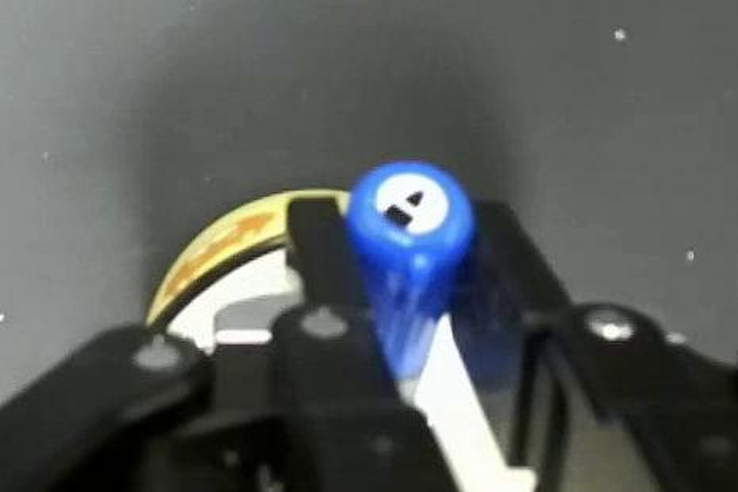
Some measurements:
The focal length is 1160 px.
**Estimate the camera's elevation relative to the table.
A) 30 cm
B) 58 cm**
A)

